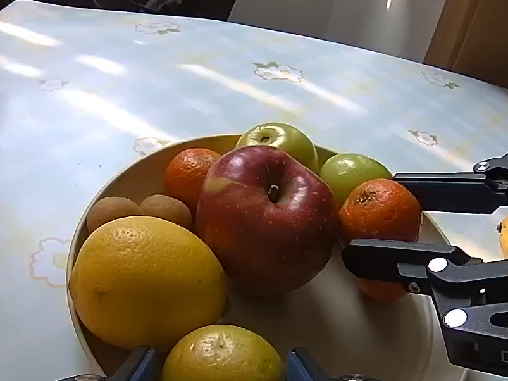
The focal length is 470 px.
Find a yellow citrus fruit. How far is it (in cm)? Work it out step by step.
Position in the image: (143, 281)
Edges: (80, 319), (205, 245)
Apparent span = √((205 - 80)² + (319 - 245)²) = 145 px
True span ≈ 5.5 cm
Distance = focal length · true span / apparent span = 470 · 5.5 / 145 = 17.8 cm
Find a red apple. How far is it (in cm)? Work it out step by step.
Position in the image: (266, 218)
Edges: (212, 165), (318, 271)
Apparent span = √((318 - 212)² + (271 - 165)²) = 150 px
True span ≈ 6.2 cm
Distance = focal length · true span / apparent span = 470 · 6.2 / 150 = 19.4 cm
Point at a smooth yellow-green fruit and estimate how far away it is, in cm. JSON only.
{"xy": [224, 378], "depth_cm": 13.7}
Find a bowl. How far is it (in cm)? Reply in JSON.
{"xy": [351, 332], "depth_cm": 21.9}
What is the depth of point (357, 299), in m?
0.232
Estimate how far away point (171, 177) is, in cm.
24.0
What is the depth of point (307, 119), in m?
0.347
